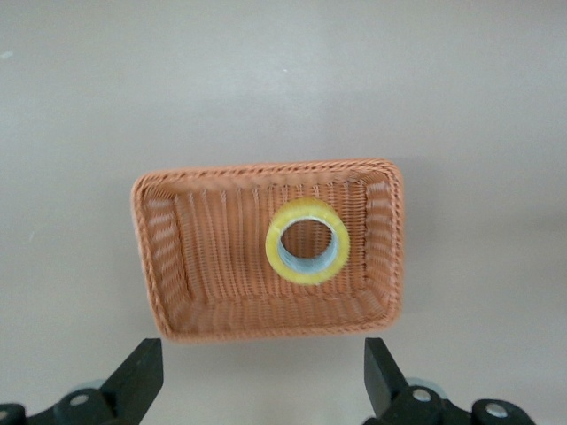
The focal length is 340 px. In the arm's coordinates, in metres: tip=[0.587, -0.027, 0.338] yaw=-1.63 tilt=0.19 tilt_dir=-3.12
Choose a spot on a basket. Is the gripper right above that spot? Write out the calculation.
Basket: pixel (266, 333)
Spot straight below the gripper: (274, 194)
Gap right in the image ≈ -0.016 m
Gap up in the image ≈ -0.183 m
Image right, in the arm's axes = (cos(yaw), sin(yaw)) = (cos(-1.63), sin(-1.63)) = (-0.059, -0.998)
Image up, in the arm's axes = (-sin(yaw), cos(yaw)) = (0.998, -0.059)
Move = gap right · image right + gap up · image up = -0.016 · (-0.059, -0.998) + (-0.183) · (0.998, -0.059) = (-0.182, 0.027) m
New position = tip + move = (0.587, -0.027) + (-0.182, 0.027) = (0.405, 0.000) m
Distance to move = √((-0.182)² + 0.027²) = 0.184 m
Lined up (within 0.02 m)? 0.184 ≥ 0.02, so no
